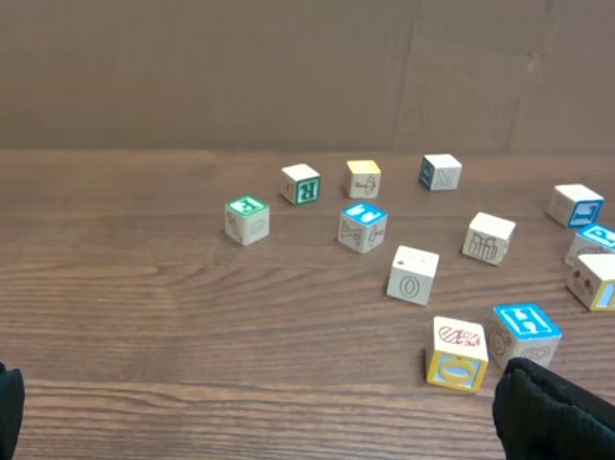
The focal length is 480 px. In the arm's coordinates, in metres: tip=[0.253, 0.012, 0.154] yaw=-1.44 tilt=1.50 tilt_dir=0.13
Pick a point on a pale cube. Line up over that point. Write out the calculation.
Pale cube: pixel (455, 353)
Spot straight below the gripper: below the picture
Gap right in the picture ≈ 0.127 m
Gap up in the picture ≈ 0.136 m
Picture right, in the arm's axes = (cos(yaw), sin(yaw)) = (cos(-1.44), sin(-1.44)) = (0.130, -0.991)
Picture up, in the arm's axes = (-sin(yaw), cos(yaw)) = (0.991, 0.130)
Move = gap right × picture right + gap up × picture up = 0.127 × (0.130, -0.991) + 0.136 × (0.991, 0.130) = (0.151, -0.108) m
New position = tip + move = (0.253, 0.012) + (0.151, -0.108) = (0.404, -0.096) m
Distance to move = √(0.151² + (-0.108)²) = 0.186 m
Already lined up (within 0.02 m)? 0.186 ≥ 0.02, so no
